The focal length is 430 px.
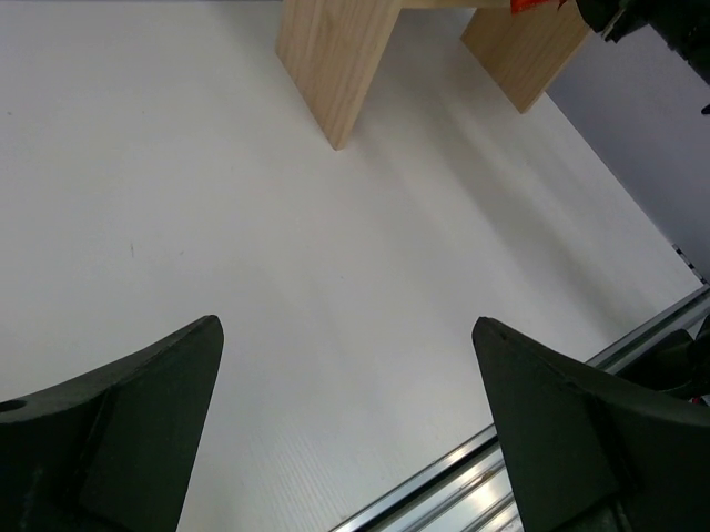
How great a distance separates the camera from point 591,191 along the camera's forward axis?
0.718 meters

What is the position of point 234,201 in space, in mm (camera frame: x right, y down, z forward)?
(-140, -79, 494)

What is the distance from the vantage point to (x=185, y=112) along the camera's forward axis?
1.752ft

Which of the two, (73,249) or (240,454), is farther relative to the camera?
(73,249)

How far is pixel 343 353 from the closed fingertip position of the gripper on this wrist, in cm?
30.5

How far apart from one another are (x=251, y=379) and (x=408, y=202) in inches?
12.12

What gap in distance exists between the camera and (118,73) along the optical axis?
53.0 cm

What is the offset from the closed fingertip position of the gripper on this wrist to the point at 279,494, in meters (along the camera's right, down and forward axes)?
(-0.065, 0.174, 0.219)

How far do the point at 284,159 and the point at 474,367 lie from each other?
341 millimetres

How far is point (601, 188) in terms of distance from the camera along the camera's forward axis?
731 millimetres

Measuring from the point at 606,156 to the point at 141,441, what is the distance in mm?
946

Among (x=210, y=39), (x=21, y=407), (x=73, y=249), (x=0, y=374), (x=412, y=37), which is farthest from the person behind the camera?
(x=412, y=37)

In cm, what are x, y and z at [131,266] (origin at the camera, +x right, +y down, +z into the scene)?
(-22.1, -0.3, 42.2)

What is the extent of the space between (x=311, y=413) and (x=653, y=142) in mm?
764

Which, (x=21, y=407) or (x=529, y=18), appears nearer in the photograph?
(x=21, y=407)

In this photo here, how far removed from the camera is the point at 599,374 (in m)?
0.091

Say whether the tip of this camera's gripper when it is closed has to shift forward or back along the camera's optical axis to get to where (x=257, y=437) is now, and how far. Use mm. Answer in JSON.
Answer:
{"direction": "forward", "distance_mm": 235}

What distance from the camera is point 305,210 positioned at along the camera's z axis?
0.519 m

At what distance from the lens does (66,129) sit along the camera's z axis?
47.2 cm

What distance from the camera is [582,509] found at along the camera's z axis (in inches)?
3.20

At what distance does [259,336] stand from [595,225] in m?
0.551

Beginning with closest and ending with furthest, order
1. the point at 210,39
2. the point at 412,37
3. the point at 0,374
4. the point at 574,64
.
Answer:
the point at 0,374 < the point at 210,39 < the point at 412,37 < the point at 574,64

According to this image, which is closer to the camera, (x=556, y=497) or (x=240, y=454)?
(x=556, y=497)

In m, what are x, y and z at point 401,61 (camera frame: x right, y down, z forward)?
(0.075, -0.351, 0.723)

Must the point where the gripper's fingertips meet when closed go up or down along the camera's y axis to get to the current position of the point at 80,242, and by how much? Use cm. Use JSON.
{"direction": "up", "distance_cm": 4.7}

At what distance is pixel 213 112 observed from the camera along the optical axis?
54.8cm

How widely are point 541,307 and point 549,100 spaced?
0.472m
